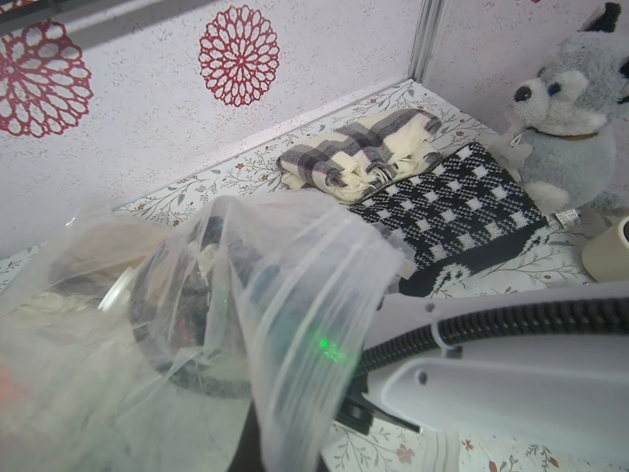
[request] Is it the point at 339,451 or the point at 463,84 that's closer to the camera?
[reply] point at 339,451
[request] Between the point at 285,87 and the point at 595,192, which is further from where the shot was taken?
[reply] point at 285,87
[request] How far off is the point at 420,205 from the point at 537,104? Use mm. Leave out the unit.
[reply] 181
